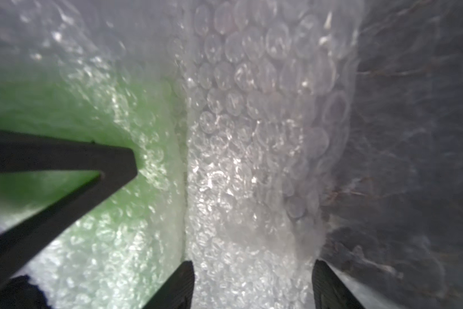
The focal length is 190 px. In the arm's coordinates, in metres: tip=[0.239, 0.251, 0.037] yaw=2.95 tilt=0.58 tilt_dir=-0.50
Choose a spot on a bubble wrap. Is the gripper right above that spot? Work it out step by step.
Bubble wrap: at (239, 223)
Where the gripper would land: (276, 241)
Error right in the image ~ -0.026 m
Error up in the image ~ 0.004 m
Image right, in the arm's axes = (cos(yaw), sin(yaw)) = (cos(2.95), sin(2.95)) = (-0.982, 0.190)
Image up, in the arm's axes = (-sin(yaw), cos(yaw)) = (-0.190, -0.982)
Move = error right * image right + error up * image up = -0.026 * (-0.982, 0.190) + 0.004 * (-0.190, -0.982) = (0.025, -0.009) m
New position = tip + move = (0.239, 0.251) + (0.025, -0.009) = (0.264, 0.242) m
Distance to move = sqrt(0.025**2 + (-0.009)**2) = 0.027 m
Lined up (within 0.02 m)? 0.027 >= 0.02, so no
